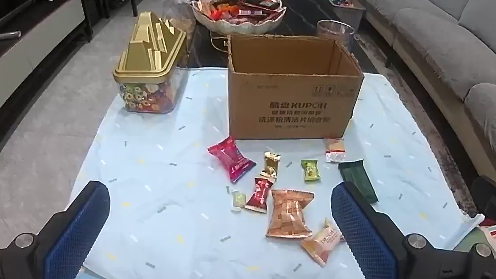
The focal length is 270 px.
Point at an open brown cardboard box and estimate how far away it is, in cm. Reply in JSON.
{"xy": [294, 93], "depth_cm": 44.2}
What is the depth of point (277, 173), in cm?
45.7
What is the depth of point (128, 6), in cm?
235.0
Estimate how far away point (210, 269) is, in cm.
32.8
